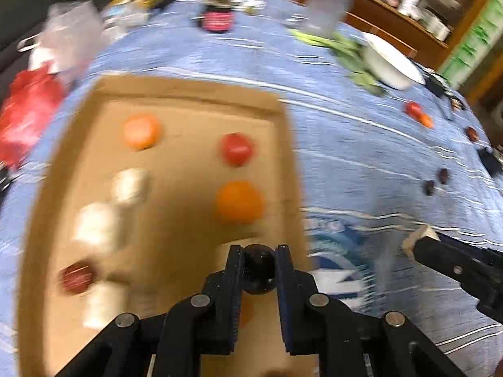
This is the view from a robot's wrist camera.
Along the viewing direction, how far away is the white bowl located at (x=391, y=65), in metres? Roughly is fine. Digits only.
0.36
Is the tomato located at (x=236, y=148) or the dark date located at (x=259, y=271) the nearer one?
dark date
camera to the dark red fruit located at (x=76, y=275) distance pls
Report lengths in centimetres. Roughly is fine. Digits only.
13
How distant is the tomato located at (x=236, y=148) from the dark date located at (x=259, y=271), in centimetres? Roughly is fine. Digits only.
13
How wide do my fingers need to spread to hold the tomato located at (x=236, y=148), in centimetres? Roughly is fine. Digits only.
3
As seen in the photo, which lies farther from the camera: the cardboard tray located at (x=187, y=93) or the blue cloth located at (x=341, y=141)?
blue cloth
